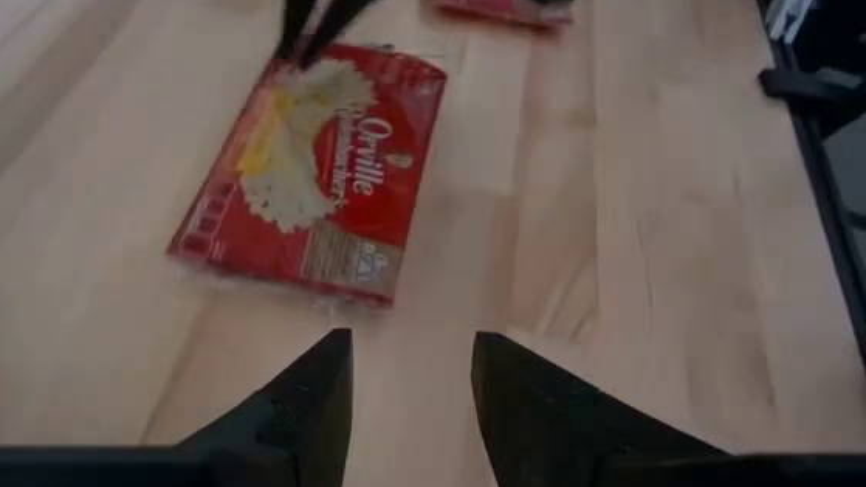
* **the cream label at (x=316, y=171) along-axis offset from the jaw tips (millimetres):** 149
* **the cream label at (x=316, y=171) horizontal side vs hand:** left
